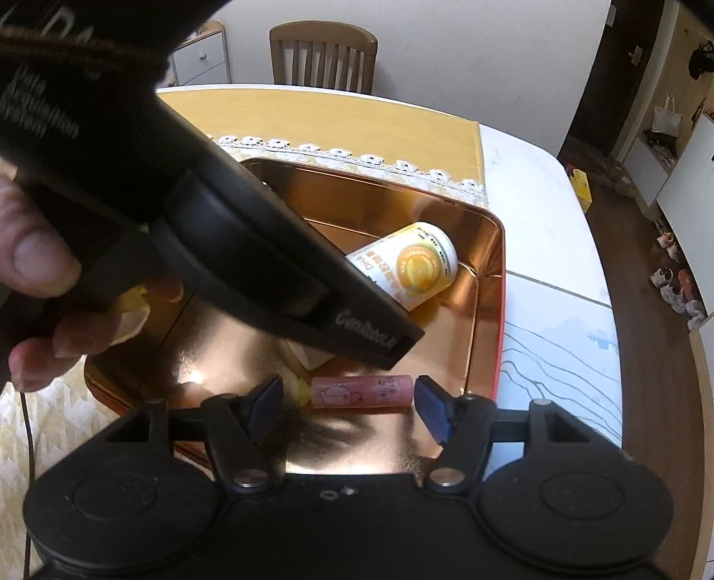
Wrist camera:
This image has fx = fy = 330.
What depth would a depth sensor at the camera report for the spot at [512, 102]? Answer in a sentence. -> Measured from the camera, the spot at [512, 102] is 87.1 cm away.
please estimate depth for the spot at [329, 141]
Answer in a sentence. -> Along the camera's viewing axis, the spot at [329, 141] is 35.0 cm out.
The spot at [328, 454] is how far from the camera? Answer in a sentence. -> The spot at [328, 454] sits 17.1 cm from the camera.
